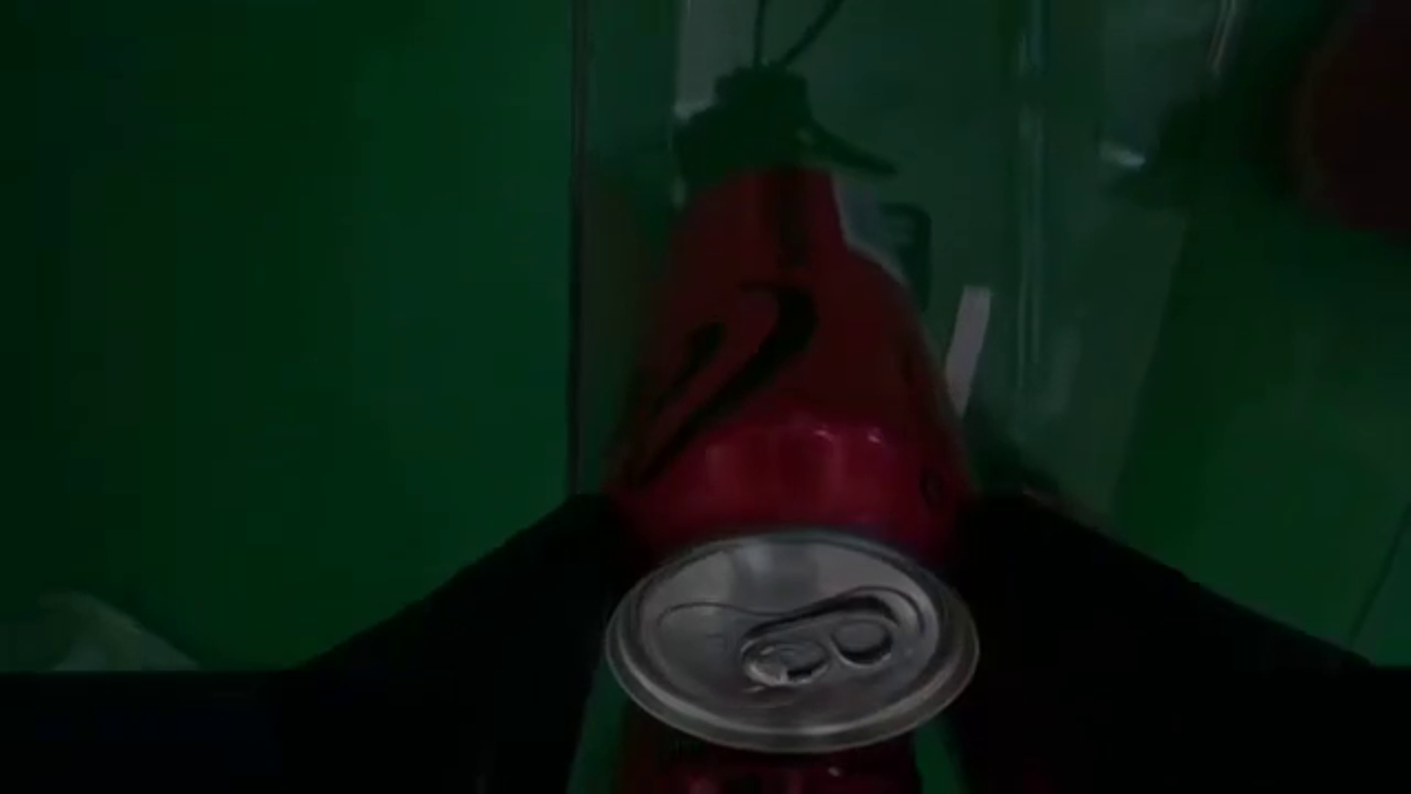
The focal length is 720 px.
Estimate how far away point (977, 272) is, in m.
0.212
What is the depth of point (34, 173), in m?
0.220
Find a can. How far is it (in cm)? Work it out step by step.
Location: (796, 647)
Opposite edges: (610, 631), (977, 650)
Apparent span = √((977 - 610)² + (650 - 631)²) = 367 px
Real span ≈ 5.1 cm
Depth = focal length · real span / apparent span = 720 · 5.1 / 367 = 10.0 cm
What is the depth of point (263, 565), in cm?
26.1
